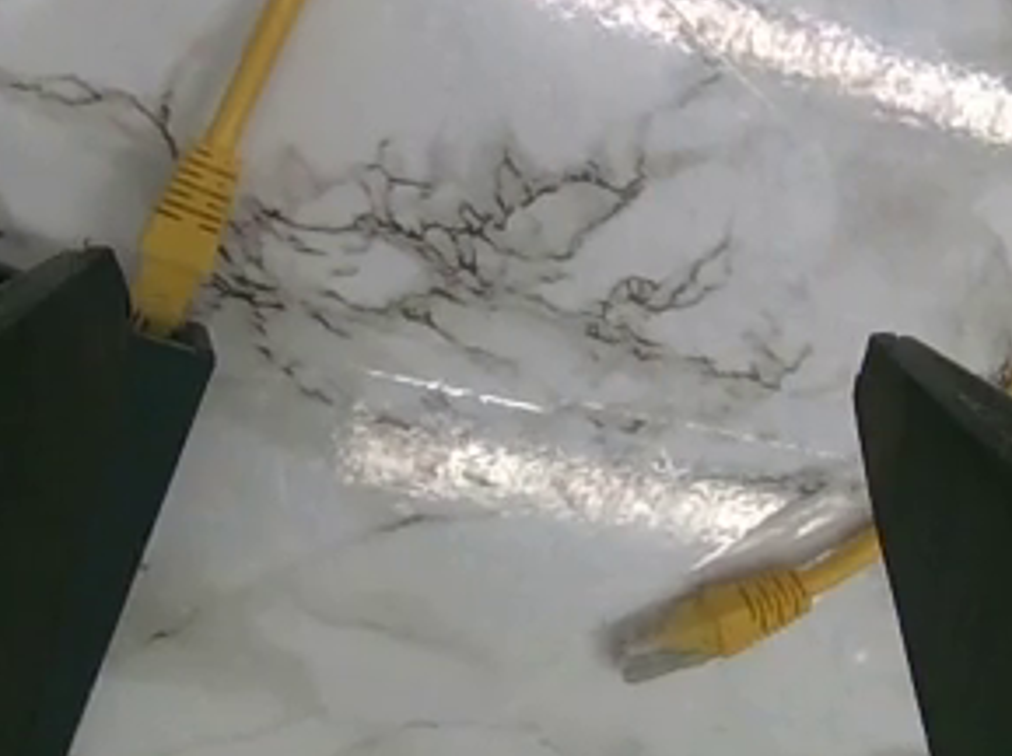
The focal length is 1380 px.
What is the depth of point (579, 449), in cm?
28.7
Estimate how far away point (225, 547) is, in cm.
26.8
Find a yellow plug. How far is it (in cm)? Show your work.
Location: (183, 232)
Opposite edges: (152, 334), (210, 147)
Apparent span = √((210 - 152)² + (334 - 147)²) = 196 px
Actual span ≈ 3.5 cm
Distance = focal length × actual span / apparent span = 1380 × 3.5 / 196 = 24.6 cm
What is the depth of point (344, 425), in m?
0.27
